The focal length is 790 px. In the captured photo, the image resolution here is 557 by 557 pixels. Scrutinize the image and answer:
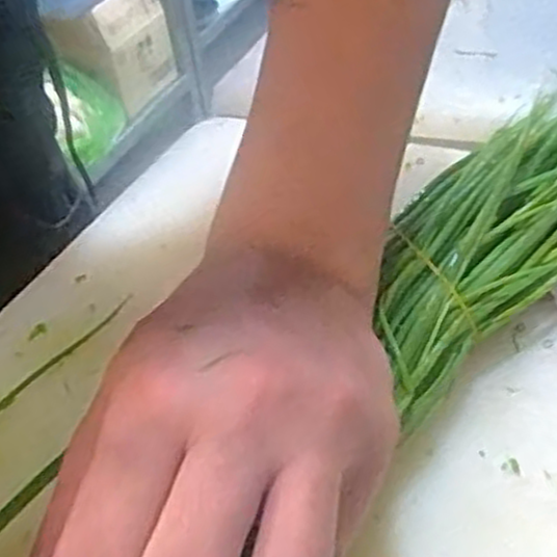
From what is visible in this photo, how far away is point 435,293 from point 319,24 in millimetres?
111

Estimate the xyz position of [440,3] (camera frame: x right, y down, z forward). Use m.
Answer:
(0.064, -0.108, 0.303)

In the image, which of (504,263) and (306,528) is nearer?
(306,528)

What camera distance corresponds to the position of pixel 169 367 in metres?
0.21

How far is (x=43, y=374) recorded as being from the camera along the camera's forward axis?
0.35m

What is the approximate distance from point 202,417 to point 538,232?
0.649 ft

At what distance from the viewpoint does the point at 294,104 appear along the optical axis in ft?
0.96

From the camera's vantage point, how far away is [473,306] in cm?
30.8

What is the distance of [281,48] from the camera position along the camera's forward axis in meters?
0.30

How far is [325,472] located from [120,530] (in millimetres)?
50

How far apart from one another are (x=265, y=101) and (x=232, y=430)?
14.2 cm

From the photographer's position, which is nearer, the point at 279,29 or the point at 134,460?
the point at 134,460

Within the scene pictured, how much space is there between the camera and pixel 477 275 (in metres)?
0.31

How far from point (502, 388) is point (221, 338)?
0.15 m

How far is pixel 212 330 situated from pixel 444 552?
0.383 feet

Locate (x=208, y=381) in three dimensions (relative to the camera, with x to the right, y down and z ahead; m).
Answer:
(-0.017, 0.026, 0.204)

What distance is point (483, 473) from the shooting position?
285mm

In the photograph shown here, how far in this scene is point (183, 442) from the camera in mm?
196

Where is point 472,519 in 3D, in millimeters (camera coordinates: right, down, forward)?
(69, 85, 272)

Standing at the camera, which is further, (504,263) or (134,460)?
(504,263)

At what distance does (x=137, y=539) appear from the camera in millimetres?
186
